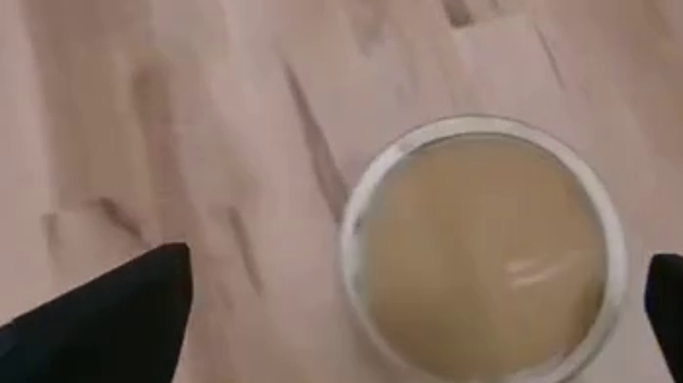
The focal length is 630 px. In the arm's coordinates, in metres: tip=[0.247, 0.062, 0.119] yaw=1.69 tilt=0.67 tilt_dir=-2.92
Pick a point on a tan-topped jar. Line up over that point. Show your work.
Tan-topped jar: pixel (484, 253)
Spot straight below the gripper: (421, 288)
Offset right in the picture ≈ 0.013 m
Offset up in the picture ≈ 0.008 m
Picture right, in the arm's axes = (cos(yaw), sin(yaw)) = (cos(1.69), sin(1.69)) = (-0.119, 0.993)
Picture up, in the arm's axes = (-sin(yaw), cos(yaw)) = (-0.993, -0.119)
Move = offset right * picture right + offset up * picture up = 0.013 * (-0.119, 0.993) + 0.008 * (-0.993, -0.119) = (-0.009, 0.012) m
Goal = tip + move = (0.247, 0.062) + (-0.009, 0.012) = (0.238, 0.074) m
Length of the move = sqrt((-0.009)^2 + 0.012^2) = 0.015 m
Lined up before moving (within 0.02 m)? 0.015 < 0.02, so yes
